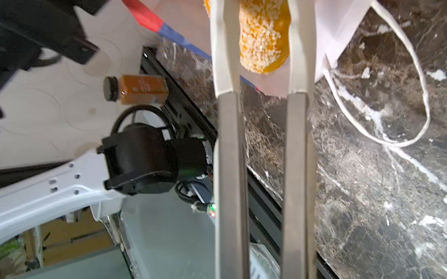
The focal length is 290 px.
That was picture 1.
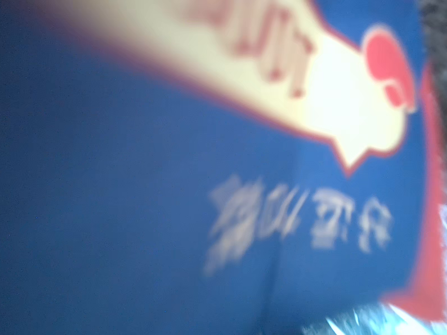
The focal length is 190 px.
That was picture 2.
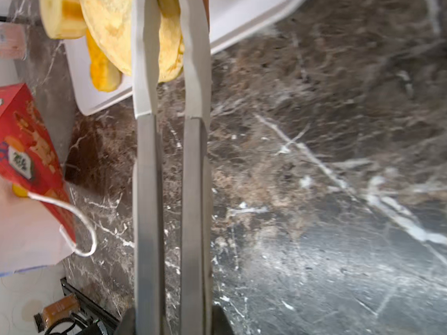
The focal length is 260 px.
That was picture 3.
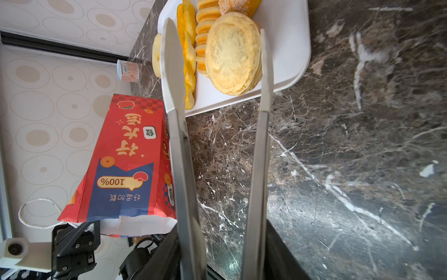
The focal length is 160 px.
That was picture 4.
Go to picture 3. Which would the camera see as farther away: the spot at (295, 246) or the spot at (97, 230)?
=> The spot at (97, 230) sits farther back.
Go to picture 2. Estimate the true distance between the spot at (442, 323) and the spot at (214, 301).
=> Just about 0.160 metres.
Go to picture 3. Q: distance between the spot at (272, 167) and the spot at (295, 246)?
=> approx 0.060 metres
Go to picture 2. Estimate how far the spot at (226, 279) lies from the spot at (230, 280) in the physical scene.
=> Roughly 0.006 metres in a straight line.
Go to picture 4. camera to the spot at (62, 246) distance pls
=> The camera is 0.291 metres from the spot at (62, 246).
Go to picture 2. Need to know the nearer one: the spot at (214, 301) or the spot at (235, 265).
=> Closer: the spot at (214, 301)
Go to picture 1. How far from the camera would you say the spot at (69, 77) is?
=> The depth is 0.641 metres.
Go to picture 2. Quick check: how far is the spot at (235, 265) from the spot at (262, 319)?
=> About 0.024 metres.
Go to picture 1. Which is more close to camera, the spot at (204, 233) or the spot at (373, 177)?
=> The spot at (373, 177) sits closer.
